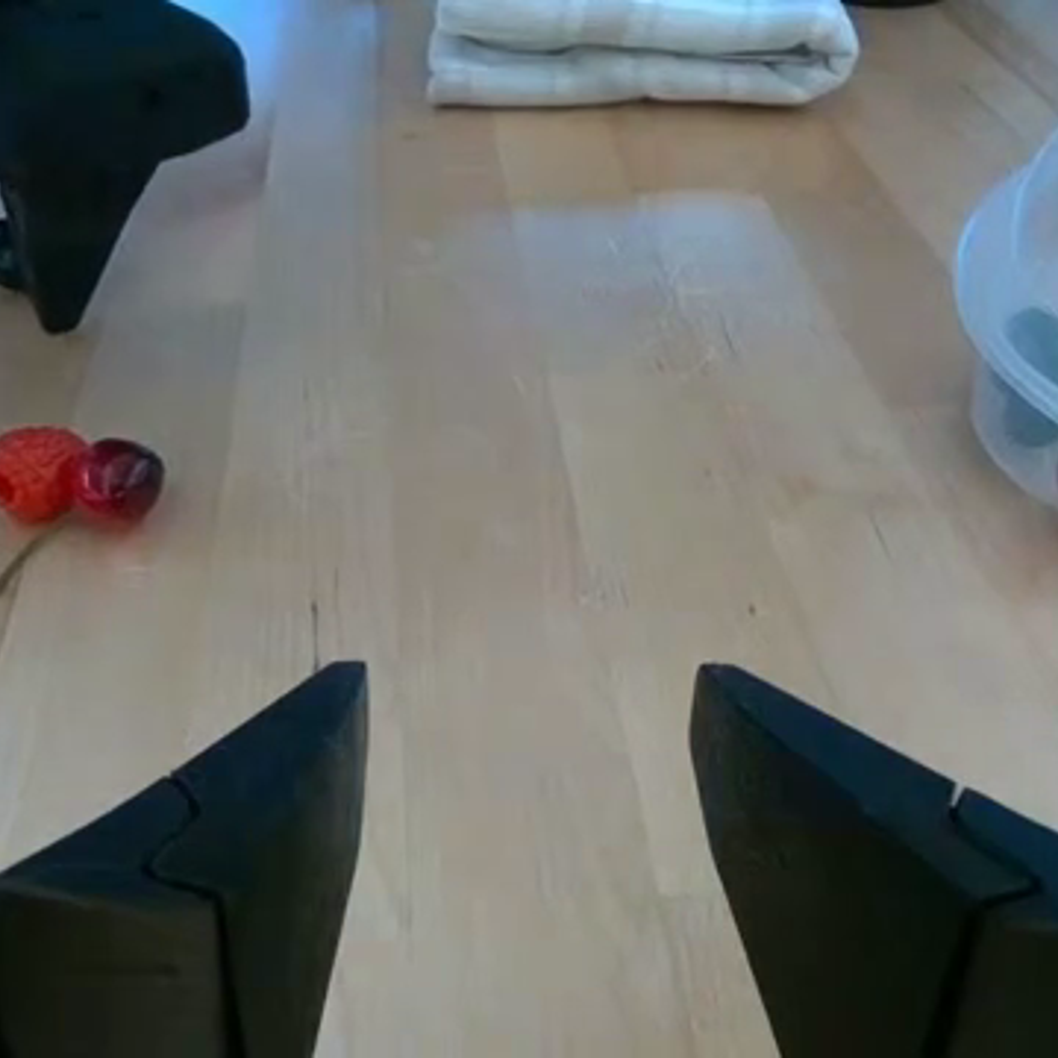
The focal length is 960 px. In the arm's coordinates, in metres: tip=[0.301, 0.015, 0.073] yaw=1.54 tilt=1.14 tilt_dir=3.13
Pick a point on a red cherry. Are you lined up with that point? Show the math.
Red cherry: at (119, 471)
Going straight down, the gripper lands at: (525, 978)
Error right in the picture ~ -0.096 m
Error up in the picture ~ 0.115 m
Picture right, in the arm's axes = (cos(yaw), sin(yaw)) = (cos(1.54), sin(1.54)) = (0.031, 1.000)
Picture up, in the arm's axes = (-sin(yaw), cos(yaw)) = (-1.000, 0.031)
Move = error right * picture right + error up * picture up = -0.096 * (0.031, 1.000) + 0.115 * (-1.000, 0.031) = (-0.118, -0.092) m
Target = tip + move = (0.301, 0.015) + (-0.118, -0.092) = (0.183, -0.077) m
Length of the move = sqrt((-0.118)**2 + (-0.092)**2) = 0.150 m
Lined up (within 0.02 m)? 0.150 >= 0.02, so no
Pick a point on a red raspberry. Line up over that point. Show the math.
Red raspberry: at (24, 468)
Going straight down, the gripper lands at: (525, 978)
Error right in the picture ~ -0.119 m
Error up in the picture ~ 0.115 m
Picture right, in the arm's axes = (cos(yaw), sin(yaw)) = (cos(1.54), sin(1.54)) = (0.031, 1.000)
Picture up, in the arm's axes = (-sin(yaw), cos(yaw)) = (-1.000, 0.031)
Move = error right * picture right + error up * picture up = -0.119 * (0.031, 1.000) + 0.115 * (-1.000, 0.031) = (-0.119, -0.115) m
Target = tip + move = (0.301, 0.015) + (-0.119, -0.115) = (0.182, -0.100) m
Length of the move = sqrt((-0.119)**2 + (-0.115)**2) = 0.165 m
Already lined up (within 0.02 m)? 0.165 >= 0.02, so no
